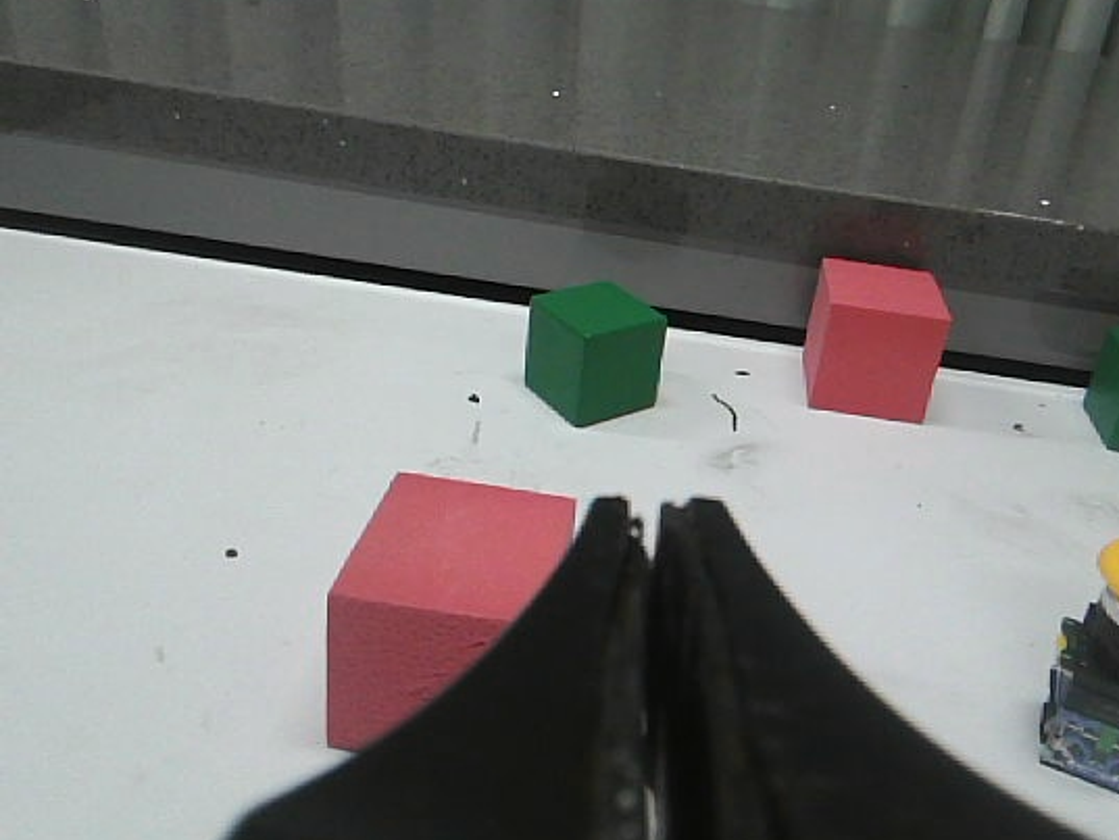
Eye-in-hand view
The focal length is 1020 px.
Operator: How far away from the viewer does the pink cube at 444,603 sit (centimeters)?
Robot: The pink cube at 444,603 sits about 27.4 cm away.
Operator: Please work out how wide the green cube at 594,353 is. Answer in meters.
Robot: Best guess: 0.065 m.
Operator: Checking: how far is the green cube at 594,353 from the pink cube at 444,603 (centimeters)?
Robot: They're about 20.0 cm apart.
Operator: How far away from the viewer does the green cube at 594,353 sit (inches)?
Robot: It's about 18.2 in away.
